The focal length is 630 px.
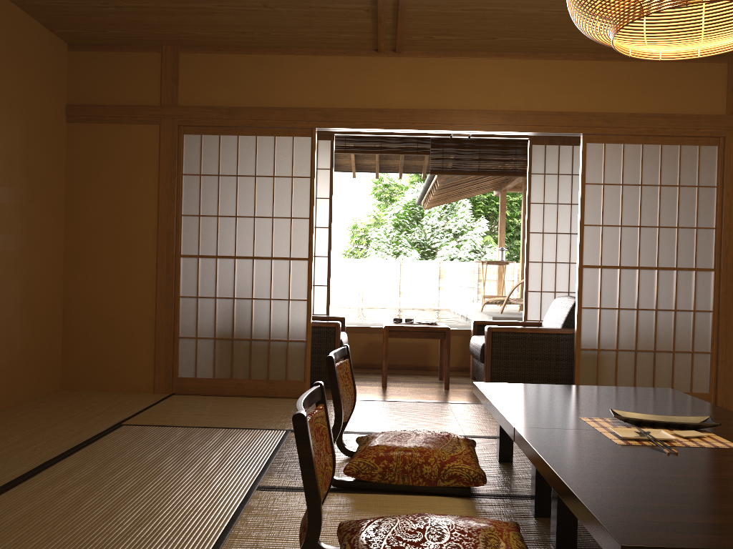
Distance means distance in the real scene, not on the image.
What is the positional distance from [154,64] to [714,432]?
13.7 ft

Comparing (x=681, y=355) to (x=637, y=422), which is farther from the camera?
(x=681, y=355)

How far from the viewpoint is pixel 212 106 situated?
14.9ft

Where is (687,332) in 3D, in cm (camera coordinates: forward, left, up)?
(781, -395, -56)

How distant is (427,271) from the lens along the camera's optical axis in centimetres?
1228

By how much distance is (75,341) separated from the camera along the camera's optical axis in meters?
4.59

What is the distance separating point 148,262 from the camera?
4.57 meters

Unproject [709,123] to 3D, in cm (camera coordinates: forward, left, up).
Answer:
(445, -240, 115)

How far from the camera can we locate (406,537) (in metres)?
1.74

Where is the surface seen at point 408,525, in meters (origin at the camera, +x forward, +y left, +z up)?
(1.82, -0.12, -0.68)

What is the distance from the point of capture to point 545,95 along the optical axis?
449 cm

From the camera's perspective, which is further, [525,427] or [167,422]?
[167,422]

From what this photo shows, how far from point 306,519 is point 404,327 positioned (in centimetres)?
349

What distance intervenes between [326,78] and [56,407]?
2.86m

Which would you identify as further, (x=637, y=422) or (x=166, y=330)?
(x=166, y=330)

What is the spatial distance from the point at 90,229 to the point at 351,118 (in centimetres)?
204

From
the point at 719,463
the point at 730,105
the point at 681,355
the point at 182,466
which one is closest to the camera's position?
the point at 719,463

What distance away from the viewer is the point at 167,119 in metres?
4.54

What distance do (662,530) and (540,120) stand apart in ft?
11.9

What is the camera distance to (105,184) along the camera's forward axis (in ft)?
15.0

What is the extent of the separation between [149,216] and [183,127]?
690 mm

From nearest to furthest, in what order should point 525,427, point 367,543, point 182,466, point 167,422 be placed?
point 367,543 < point 525,427 < point 182,466 < point 167,422

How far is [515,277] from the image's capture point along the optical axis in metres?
12.2
